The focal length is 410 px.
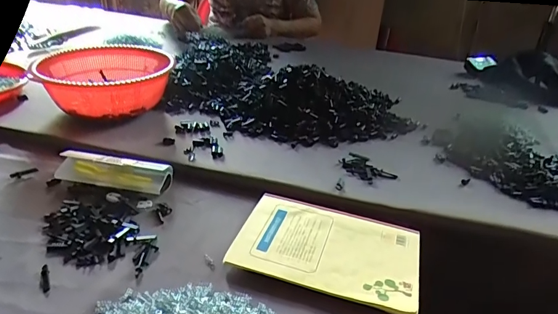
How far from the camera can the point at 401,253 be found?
0.48 m

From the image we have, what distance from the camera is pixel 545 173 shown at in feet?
2.09

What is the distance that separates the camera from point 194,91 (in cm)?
84.0

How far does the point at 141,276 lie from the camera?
1.449 ft

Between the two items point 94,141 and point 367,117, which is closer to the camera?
point 94,141

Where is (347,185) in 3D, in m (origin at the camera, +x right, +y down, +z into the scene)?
(0.099, 0.042, 0.595)

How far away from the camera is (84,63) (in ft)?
2.70

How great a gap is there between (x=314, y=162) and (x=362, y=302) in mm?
276

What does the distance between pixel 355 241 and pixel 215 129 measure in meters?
0.35

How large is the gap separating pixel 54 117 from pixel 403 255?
61.8cm

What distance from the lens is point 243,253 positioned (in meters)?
0.46

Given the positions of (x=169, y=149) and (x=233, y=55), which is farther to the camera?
(x=233, y=55)

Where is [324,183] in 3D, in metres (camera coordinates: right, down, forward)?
(0.069, 0.041, 0.621)

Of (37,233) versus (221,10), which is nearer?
(37,233)

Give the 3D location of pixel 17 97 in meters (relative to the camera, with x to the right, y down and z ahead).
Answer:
(-0.513, -0.117, 0.805)

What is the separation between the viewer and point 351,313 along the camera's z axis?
0.42 meters

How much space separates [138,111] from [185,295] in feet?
1.40

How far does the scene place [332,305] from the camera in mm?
421

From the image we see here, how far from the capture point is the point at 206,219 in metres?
0.54

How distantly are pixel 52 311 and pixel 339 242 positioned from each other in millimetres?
308

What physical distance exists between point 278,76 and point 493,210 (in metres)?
0.46

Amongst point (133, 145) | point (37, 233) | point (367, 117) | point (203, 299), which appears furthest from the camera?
point (367, 117)

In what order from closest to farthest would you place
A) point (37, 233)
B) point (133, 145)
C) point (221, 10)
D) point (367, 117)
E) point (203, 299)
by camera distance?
point (203, 299), point (37, 233), point (133, 145), point (367, 117), point (221, 10)
